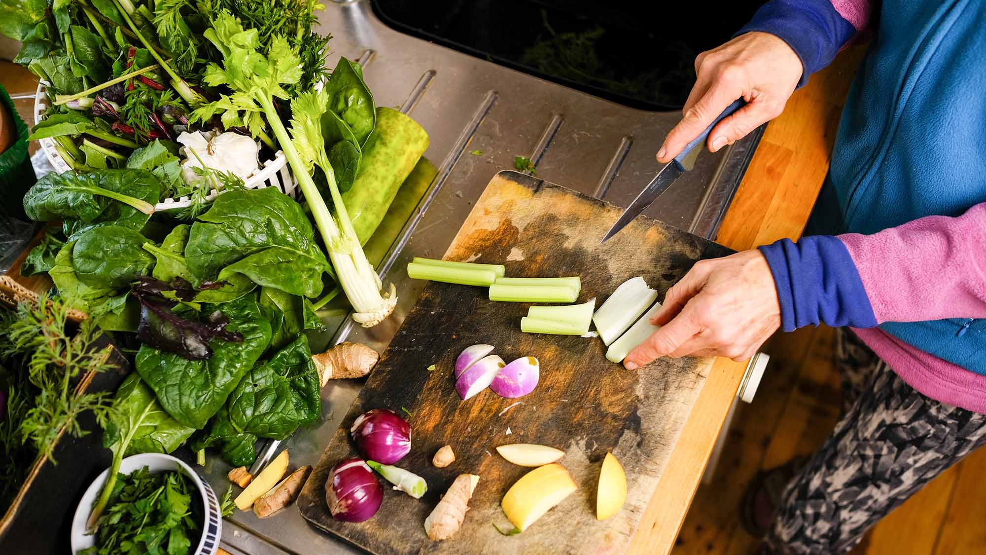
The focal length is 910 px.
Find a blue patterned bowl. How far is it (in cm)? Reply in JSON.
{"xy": [154, 467], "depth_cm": 79.8}
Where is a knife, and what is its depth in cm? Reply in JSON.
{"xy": [668, 174], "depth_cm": 92.5}
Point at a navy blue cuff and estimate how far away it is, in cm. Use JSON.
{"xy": [817, 283], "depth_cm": 80.3}
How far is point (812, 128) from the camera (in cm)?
105.1
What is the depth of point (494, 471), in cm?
84.1
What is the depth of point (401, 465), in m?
0.850
